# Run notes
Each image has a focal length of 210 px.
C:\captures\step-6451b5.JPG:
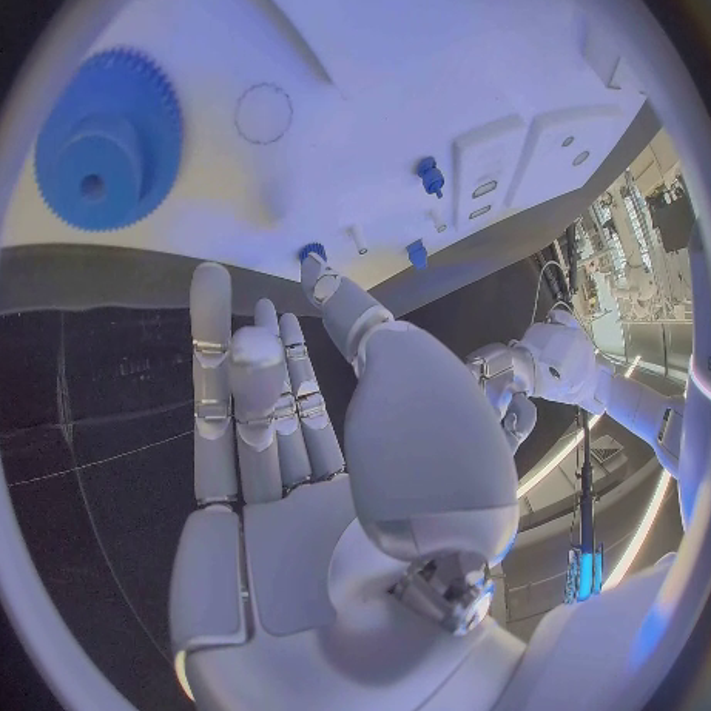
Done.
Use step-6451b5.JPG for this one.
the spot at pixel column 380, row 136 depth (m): 0.08
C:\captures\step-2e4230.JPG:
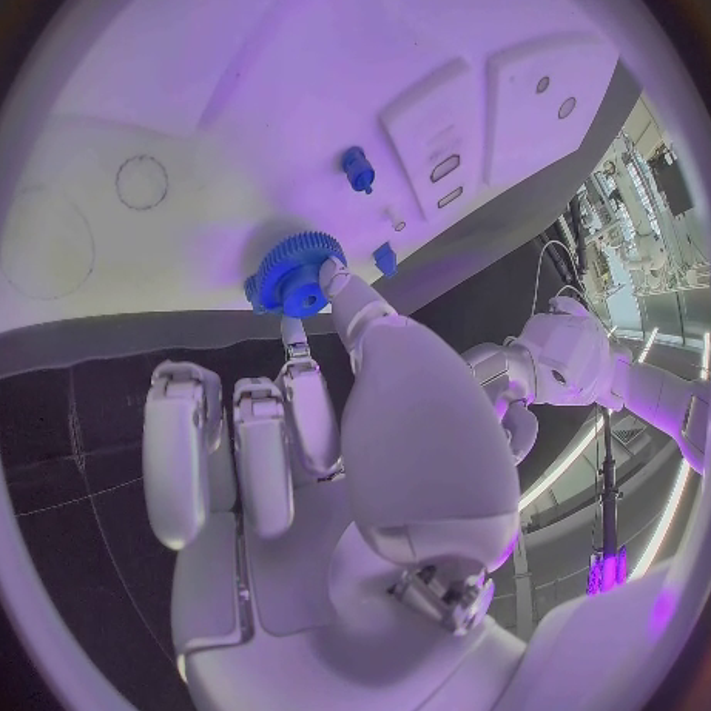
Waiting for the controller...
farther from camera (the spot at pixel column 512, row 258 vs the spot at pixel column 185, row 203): spot at pixel column 512, row 258
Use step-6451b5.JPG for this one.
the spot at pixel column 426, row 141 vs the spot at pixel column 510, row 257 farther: spot at pixel column 510, row 257
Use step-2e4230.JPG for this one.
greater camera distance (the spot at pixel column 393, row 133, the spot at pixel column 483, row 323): spot at pixel column 483, row 323
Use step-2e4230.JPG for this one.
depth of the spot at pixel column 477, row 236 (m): 0.27
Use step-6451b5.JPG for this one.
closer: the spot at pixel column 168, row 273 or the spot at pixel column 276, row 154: spot at pixel column 276, row 154
